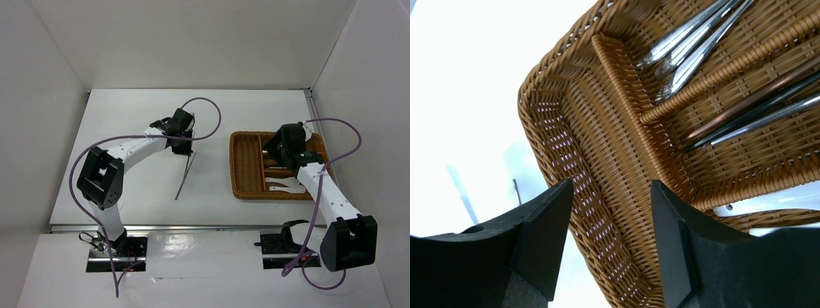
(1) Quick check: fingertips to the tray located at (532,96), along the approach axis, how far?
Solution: Approximately 14.1 cm.
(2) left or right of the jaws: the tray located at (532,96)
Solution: Left.
